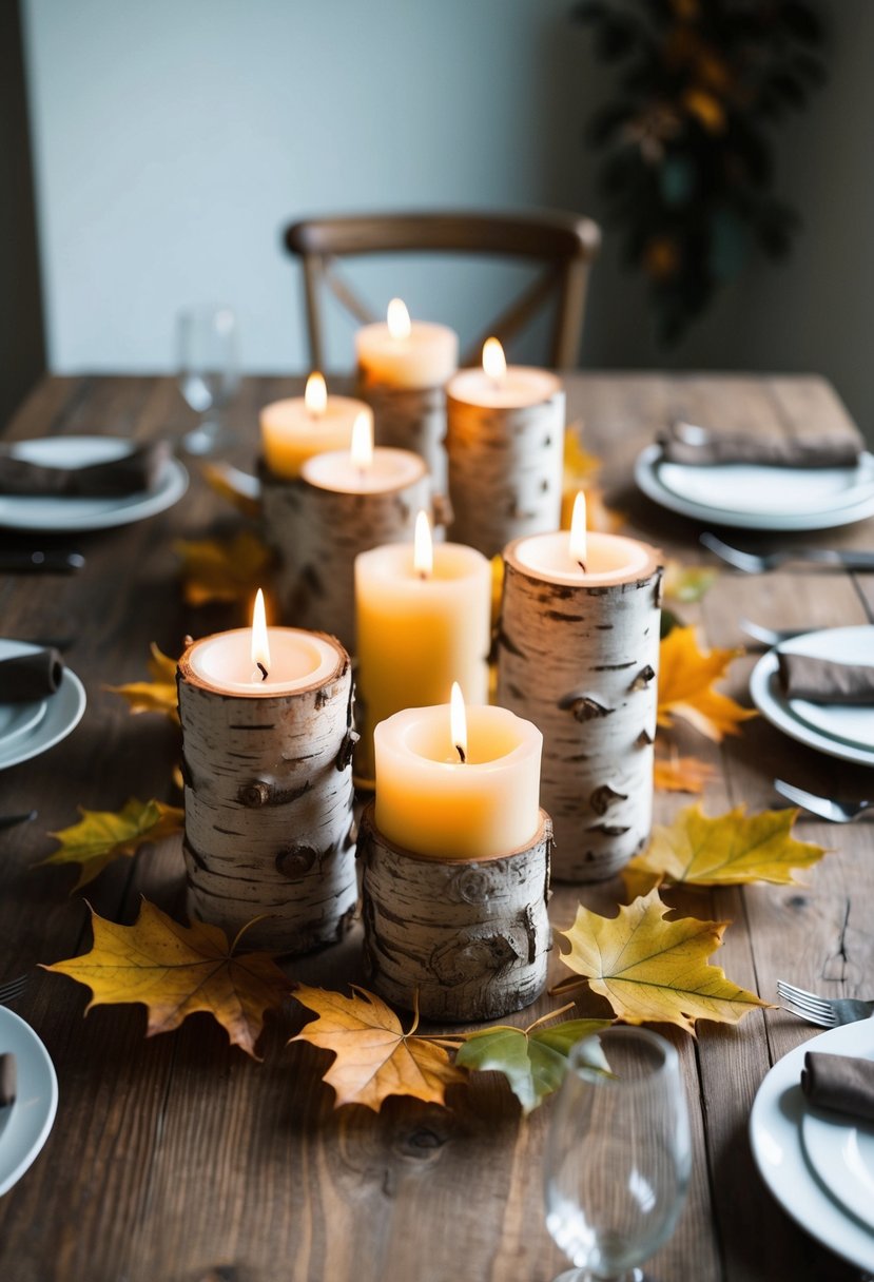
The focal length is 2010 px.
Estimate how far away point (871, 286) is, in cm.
309.0
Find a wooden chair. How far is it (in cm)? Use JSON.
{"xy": [457, 237], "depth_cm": 249.5}
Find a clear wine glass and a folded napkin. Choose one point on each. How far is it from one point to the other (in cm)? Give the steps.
Clear wine glass: at (207, 371), depth: about 199.2 cm
Folded napkin: at (756, 449), depth: about 187.8 cm
Offset across the image: about 53.4 cm
Depth offset = 199.2 - 187.8 = 11.4 cm
Straight-line distance = sqrt(offset across the image^2 + depth offset^2) = sqrt(53.4^2 + 11.4^2) = 54.6 cm
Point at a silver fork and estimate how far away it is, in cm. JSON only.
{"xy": [821, 802], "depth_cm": 140.4}
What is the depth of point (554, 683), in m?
1.314
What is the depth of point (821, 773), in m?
1.447
